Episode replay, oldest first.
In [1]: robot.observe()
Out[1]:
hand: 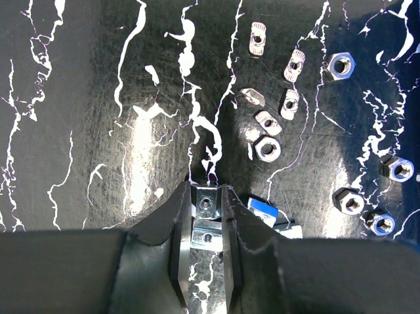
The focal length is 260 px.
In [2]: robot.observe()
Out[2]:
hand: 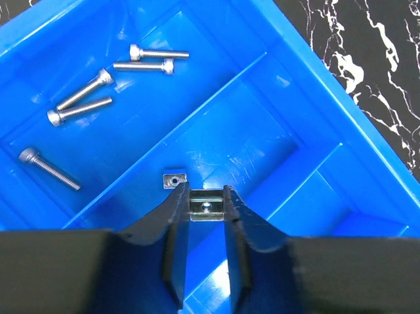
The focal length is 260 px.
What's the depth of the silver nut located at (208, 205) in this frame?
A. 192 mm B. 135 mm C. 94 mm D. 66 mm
B
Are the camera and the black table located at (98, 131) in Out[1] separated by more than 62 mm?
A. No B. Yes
B
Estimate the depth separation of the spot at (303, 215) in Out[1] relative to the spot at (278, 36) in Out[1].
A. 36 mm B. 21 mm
B
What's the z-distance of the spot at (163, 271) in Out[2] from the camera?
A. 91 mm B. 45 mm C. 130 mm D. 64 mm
D
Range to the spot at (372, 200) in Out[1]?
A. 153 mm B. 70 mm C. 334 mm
A
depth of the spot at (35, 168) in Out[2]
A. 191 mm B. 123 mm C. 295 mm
A
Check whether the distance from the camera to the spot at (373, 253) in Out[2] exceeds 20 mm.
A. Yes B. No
A
